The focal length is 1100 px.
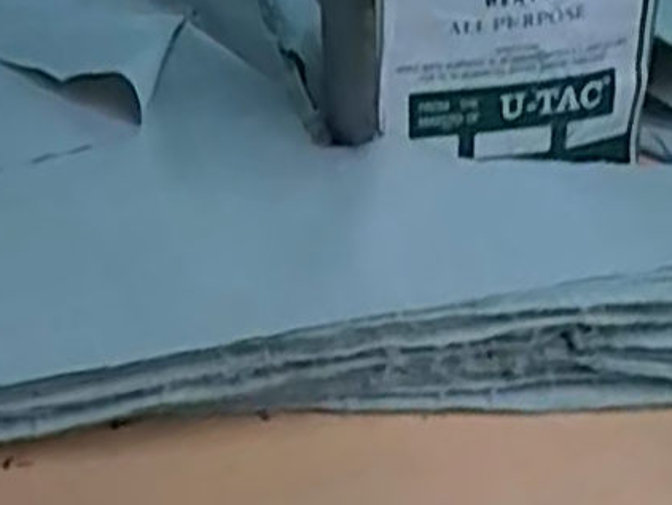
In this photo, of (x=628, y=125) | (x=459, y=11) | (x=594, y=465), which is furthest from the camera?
(x=628, y=125)

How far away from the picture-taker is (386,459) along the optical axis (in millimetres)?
448

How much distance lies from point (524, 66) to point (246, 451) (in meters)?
0.226

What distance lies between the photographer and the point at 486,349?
0.463 metres

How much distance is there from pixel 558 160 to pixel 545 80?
0.142ft

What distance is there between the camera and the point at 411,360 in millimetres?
459

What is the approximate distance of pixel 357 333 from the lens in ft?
1.469

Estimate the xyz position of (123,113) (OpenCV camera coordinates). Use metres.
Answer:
(-0.122, -0.079, 0.619)

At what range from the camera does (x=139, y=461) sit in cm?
44.7

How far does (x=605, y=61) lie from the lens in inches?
21.05

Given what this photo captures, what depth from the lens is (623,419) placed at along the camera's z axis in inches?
18.29

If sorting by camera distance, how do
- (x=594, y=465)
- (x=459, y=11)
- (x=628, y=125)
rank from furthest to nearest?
(x=628, y=125), (x=459, y=11), (x=594, y=465)

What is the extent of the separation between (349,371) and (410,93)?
0.147m

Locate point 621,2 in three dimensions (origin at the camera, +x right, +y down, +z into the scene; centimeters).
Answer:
(13.5, -11.8, 52.4)

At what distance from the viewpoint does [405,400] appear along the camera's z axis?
46.7 centimetres

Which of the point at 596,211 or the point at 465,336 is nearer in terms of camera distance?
the point at 465,336

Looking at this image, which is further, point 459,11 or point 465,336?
point 459,11

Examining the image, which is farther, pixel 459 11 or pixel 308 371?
pixel 459 11

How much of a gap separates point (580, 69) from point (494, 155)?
0.190ft

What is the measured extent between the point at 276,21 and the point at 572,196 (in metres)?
0.244

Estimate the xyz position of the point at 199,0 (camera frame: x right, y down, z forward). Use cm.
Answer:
(-9.0, -16.6, 71.4)

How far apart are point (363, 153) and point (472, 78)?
0.063 metres

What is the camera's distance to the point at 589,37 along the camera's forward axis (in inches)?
20.76
